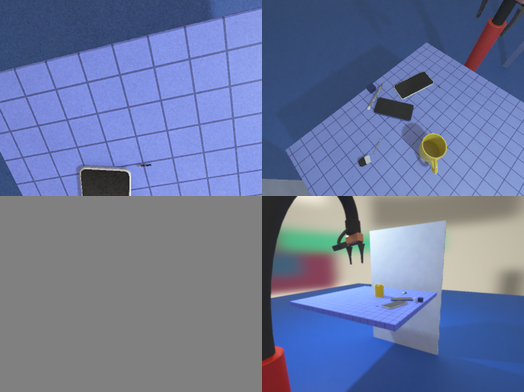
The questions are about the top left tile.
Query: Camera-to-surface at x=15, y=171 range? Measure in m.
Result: ~0.357 m
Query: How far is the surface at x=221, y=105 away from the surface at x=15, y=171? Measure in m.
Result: ~0.317 m
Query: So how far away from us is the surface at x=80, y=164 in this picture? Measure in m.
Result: ~0.343 m
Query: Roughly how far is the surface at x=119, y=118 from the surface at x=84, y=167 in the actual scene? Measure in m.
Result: ~0.093 m
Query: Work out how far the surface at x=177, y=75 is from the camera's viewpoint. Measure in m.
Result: ~0.294 m
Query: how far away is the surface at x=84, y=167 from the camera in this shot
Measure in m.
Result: ~0.336 m
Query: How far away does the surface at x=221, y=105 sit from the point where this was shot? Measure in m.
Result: ~0.299 m
